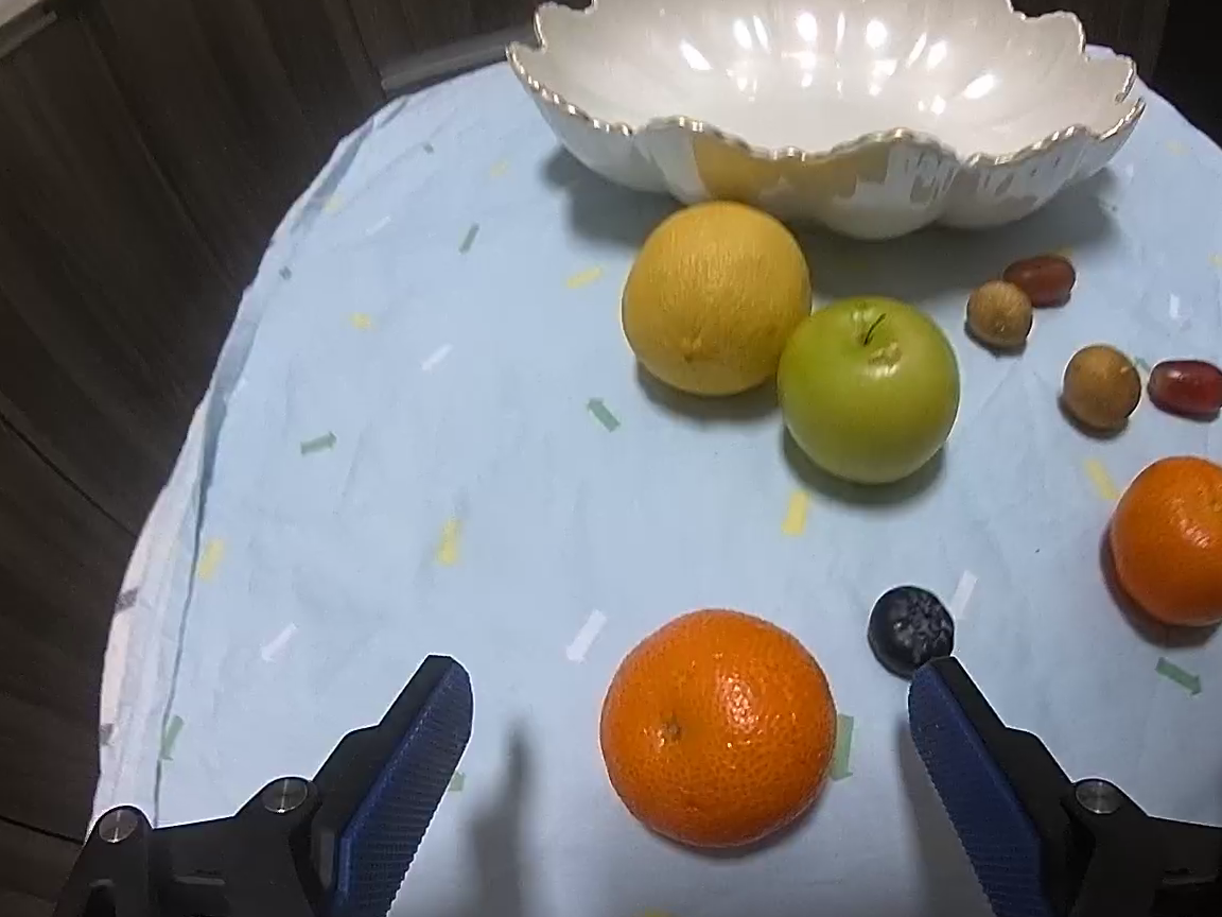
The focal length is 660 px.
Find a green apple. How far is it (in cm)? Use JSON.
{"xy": [869, 379], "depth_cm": 14.7}
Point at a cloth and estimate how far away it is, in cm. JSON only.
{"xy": [433, 451], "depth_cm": 19.4}
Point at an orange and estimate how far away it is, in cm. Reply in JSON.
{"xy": [716, 714], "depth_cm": 10.9}
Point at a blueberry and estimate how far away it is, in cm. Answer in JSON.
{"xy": [910, 628], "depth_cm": 13.9}
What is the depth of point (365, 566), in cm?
17.3
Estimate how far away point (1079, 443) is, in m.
0.176
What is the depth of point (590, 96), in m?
0.265
